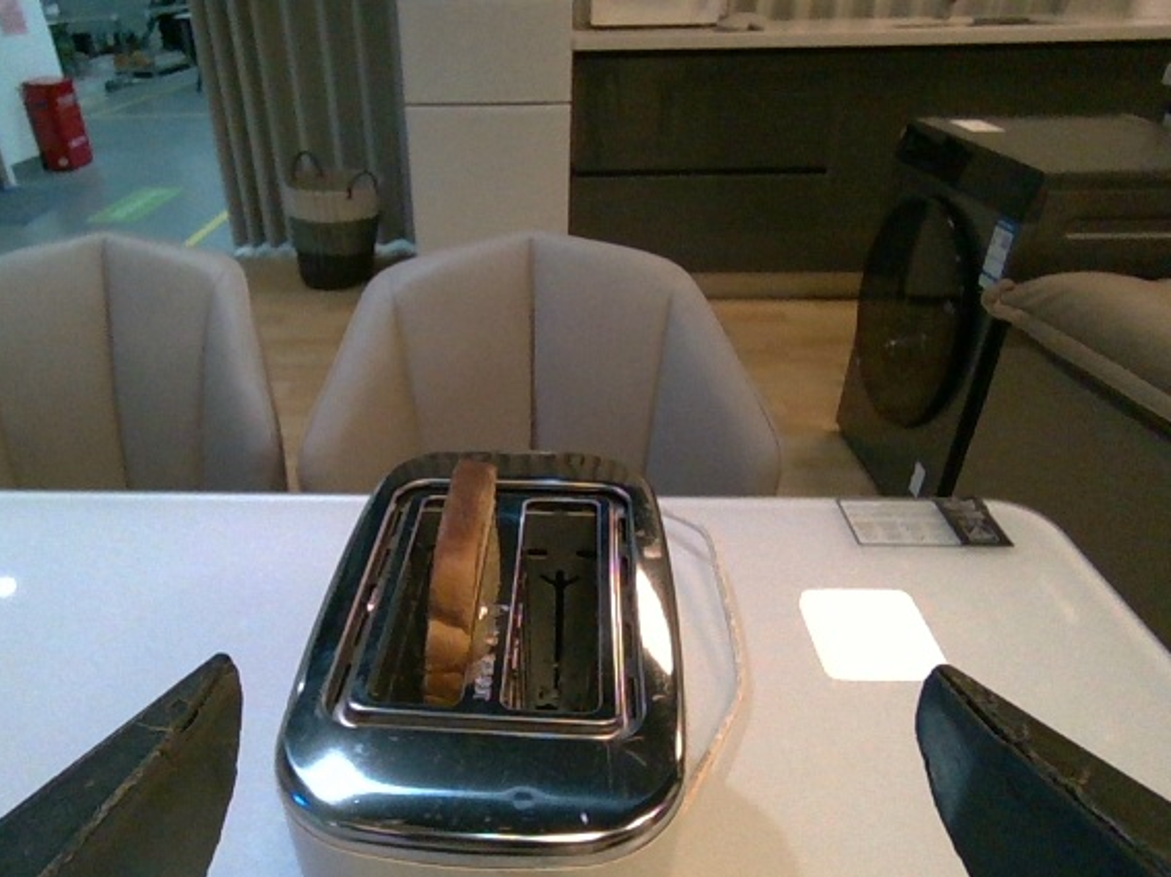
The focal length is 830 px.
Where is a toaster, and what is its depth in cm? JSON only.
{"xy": [484, 840], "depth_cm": 26.6}
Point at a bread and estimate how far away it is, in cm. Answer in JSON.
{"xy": [465, 558], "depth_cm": 33.8}
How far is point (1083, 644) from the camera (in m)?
0.610
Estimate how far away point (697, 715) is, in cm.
54.6
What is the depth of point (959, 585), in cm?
66.5
